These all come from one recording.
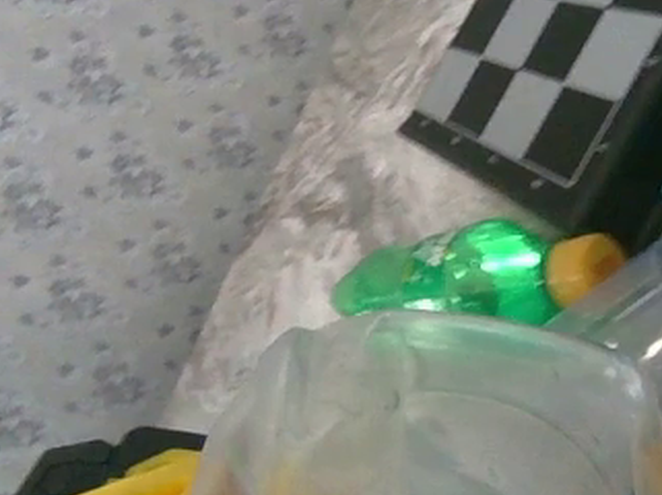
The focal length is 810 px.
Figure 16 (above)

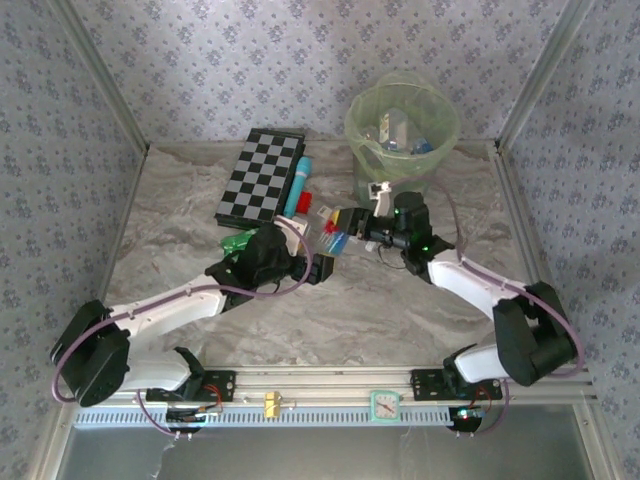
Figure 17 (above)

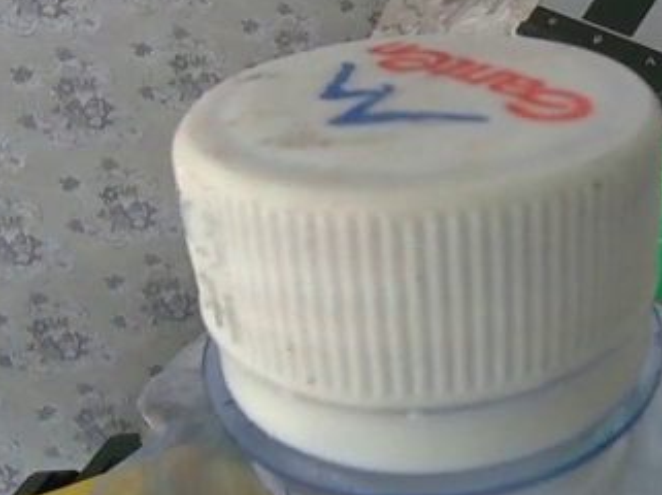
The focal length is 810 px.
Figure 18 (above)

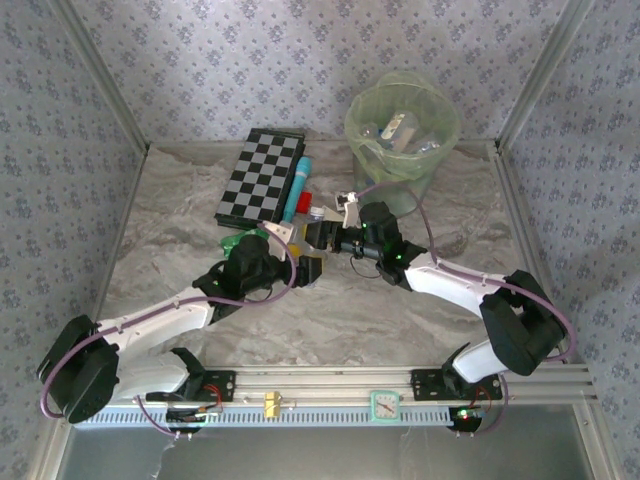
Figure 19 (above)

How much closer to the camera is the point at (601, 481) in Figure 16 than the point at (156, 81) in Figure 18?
0.559m.
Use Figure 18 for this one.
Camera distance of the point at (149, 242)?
0.665m.
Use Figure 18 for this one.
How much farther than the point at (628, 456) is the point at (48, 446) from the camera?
0.610m.
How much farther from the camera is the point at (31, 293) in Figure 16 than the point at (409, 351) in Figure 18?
0.644m.
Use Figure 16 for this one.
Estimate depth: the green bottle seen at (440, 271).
0.342m.
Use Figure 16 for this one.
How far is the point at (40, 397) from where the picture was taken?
0.716m.
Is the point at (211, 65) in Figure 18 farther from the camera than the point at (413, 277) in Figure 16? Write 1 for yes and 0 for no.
1
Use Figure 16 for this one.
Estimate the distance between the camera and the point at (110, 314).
0.728m.
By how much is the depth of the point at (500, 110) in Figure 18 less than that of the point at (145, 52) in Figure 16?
0.642m.
